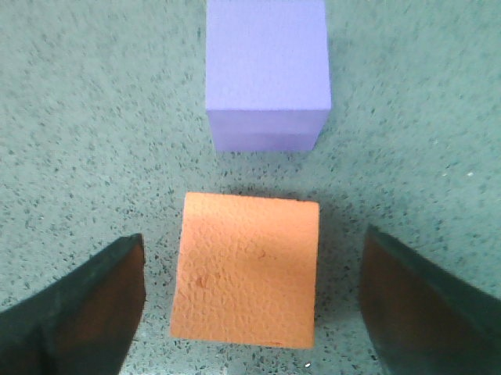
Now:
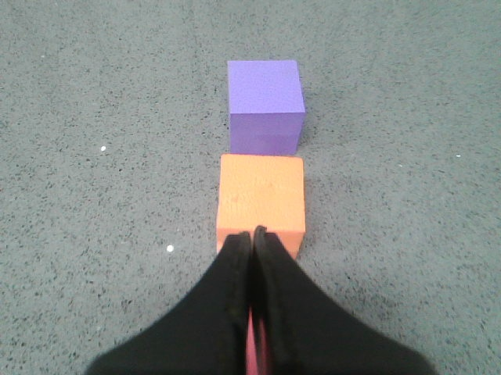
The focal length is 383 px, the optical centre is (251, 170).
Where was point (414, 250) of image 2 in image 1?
hidden
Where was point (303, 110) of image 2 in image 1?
[327, 103]
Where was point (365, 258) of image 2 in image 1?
hidden
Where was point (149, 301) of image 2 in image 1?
out of view
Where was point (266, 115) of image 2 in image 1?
[266, 112]
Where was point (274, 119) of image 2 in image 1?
[280, 116]
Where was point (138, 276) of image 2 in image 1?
hidden
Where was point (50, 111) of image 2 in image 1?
out of view
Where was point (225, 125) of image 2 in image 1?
hidden
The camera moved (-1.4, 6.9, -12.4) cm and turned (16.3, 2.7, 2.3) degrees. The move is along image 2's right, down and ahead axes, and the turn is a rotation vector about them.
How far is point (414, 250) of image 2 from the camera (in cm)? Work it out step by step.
Same point in image 1: hidden, so can't triangulate
Depth by eye ≈ 31.1 cm
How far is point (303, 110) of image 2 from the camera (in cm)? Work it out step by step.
Same point in image 1: (327, 103)
Lens distortion: small
Without the rotation = (327, 103) rotated by (-16.3, -2.7, -2.3) degrees = (307, 210)
Shift in y = 210 - 110 = 100 px
Pixels from centre = 210 - 170 = 40 px
Depth = (focal length * move down - pixels from centre * move ahead) / shift = (383 * 6.9 - 40 * (-12.4)) / 100 = (2642.7 - (-496)) / 100 = 3138.7 / 100 = 31.4 cm
